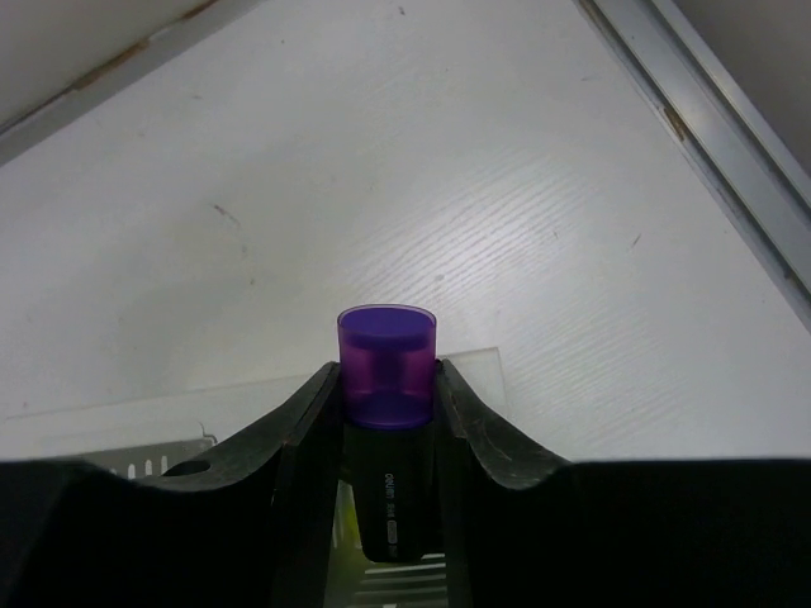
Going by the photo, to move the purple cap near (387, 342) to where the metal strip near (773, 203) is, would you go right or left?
right
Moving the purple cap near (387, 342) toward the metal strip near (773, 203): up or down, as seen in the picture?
up
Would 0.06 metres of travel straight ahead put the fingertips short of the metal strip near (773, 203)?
Yes
